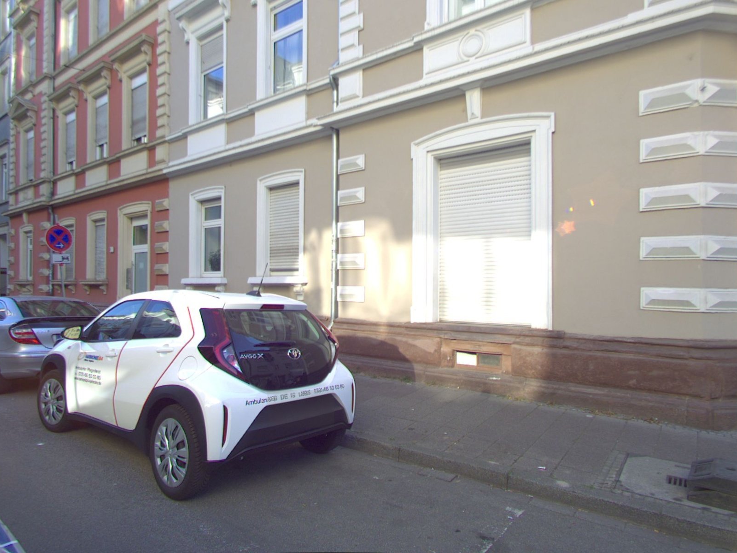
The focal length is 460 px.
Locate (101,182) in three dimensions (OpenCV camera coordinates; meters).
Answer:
(-8.01, -2.74, 13.21)

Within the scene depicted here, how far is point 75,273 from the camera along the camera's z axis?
14.3 metres

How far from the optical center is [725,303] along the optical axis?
5052 mm

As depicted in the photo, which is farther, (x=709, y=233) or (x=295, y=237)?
(x=295, y=237)

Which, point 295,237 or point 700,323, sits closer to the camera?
point 700,323

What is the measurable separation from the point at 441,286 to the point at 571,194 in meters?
2.18

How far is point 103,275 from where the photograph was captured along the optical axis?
13.1 m

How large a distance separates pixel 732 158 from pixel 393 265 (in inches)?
163

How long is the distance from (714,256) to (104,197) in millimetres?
14151

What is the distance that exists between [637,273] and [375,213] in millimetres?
3662

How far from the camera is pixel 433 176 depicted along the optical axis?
22.5ft

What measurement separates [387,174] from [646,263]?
12.1ft

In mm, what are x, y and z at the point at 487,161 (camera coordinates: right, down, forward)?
(1687, -1605, 6704)

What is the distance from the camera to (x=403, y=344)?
273 inches

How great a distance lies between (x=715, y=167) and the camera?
16.7 ft

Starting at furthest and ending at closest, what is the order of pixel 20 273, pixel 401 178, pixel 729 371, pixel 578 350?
pixel 20 273 > pixel 401 178 > pixel 578 350 > pixel 729 371

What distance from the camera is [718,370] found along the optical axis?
16.0ft

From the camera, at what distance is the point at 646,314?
5343mm

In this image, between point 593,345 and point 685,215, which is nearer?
point 685,215

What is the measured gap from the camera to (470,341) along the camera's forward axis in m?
6.39

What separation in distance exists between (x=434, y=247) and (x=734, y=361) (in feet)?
11.8

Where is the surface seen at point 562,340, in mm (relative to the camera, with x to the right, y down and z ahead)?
(2324, 748, 5739)

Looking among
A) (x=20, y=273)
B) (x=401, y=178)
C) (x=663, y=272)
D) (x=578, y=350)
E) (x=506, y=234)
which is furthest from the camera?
(x=20, y=273)
